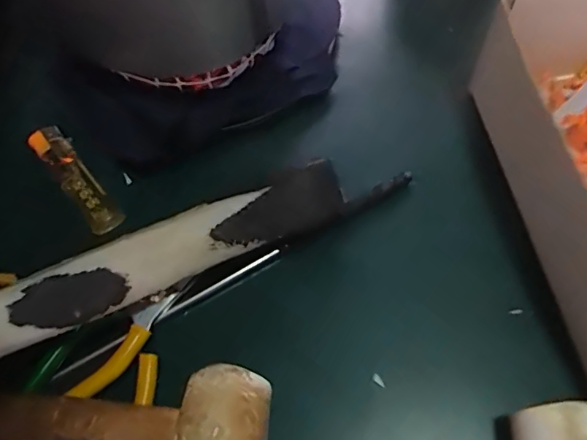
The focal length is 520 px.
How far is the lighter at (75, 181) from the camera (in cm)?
33.1
